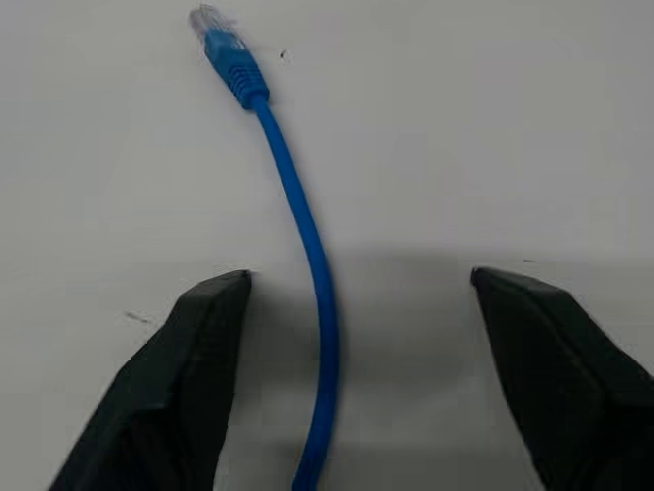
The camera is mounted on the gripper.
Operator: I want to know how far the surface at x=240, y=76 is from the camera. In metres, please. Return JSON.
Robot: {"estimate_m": 0.12}
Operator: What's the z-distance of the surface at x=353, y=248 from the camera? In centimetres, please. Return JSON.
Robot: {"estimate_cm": 11}
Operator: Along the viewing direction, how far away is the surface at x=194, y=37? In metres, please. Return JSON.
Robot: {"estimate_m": 0.13}
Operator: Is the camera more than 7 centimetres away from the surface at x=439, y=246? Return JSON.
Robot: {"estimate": true}
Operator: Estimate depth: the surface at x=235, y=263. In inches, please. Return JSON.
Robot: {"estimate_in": 4}
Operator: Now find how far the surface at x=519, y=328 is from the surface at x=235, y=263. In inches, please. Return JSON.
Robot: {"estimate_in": 3}
